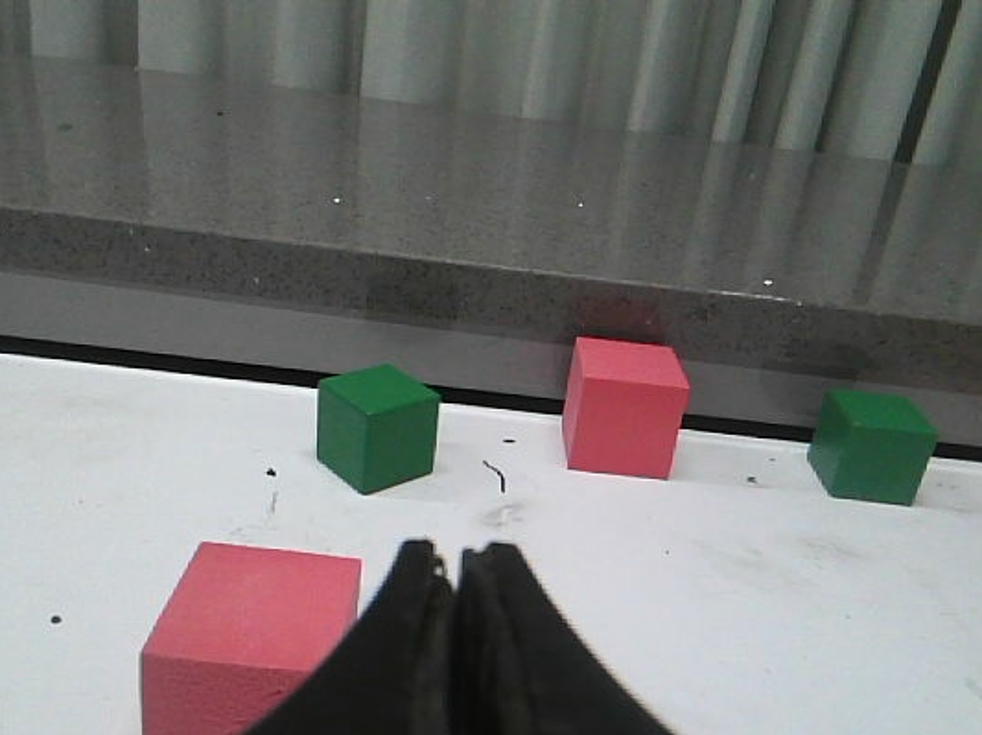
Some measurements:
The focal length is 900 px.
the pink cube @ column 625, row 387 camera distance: 50.1 cm
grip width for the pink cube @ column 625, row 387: 6.5 cm
